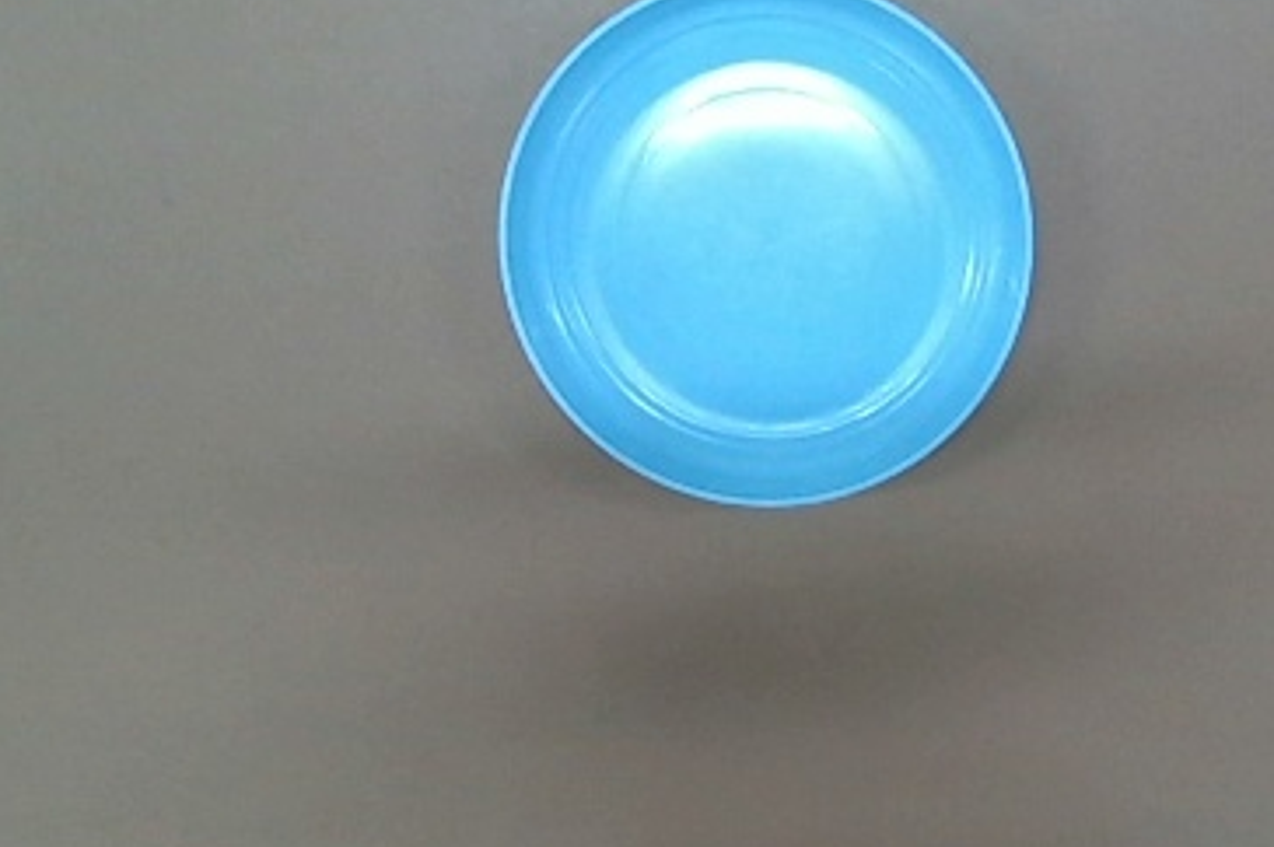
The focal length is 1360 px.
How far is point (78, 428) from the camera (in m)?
0.534
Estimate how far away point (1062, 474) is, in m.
0.550
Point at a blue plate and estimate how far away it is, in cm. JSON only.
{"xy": [768, 222], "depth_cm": 51.9}
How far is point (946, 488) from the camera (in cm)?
55.0
